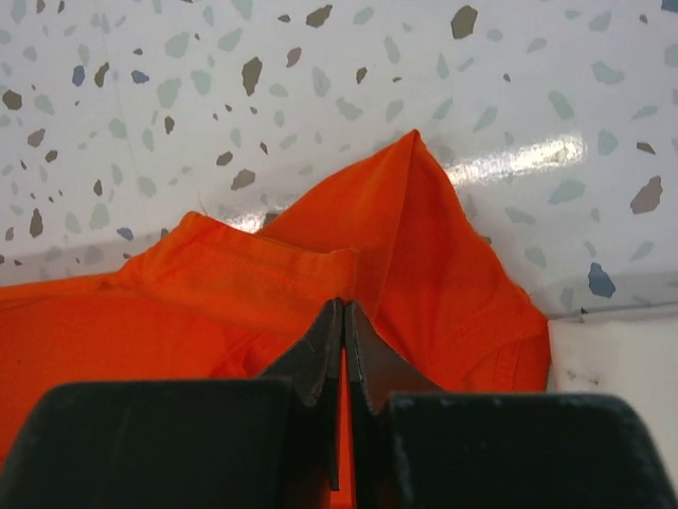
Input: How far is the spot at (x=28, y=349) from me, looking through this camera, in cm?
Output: About 35.1 centimetres.
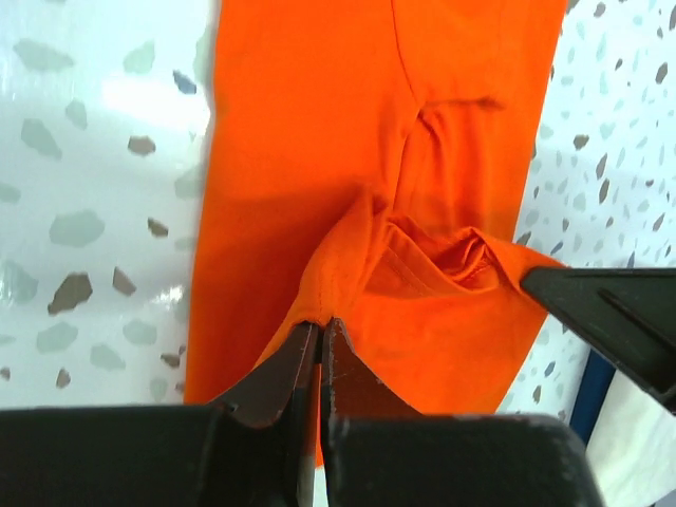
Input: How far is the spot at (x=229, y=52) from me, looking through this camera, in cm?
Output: About 17.4 centimetres.
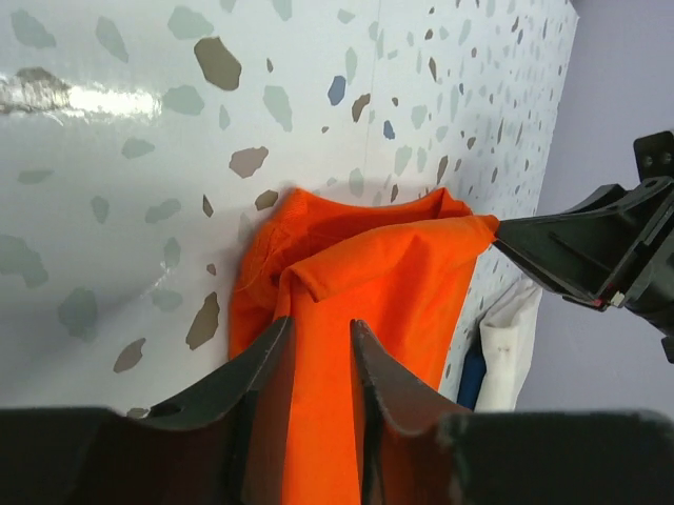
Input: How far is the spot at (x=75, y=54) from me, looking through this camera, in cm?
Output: About 11.4 centimetres.
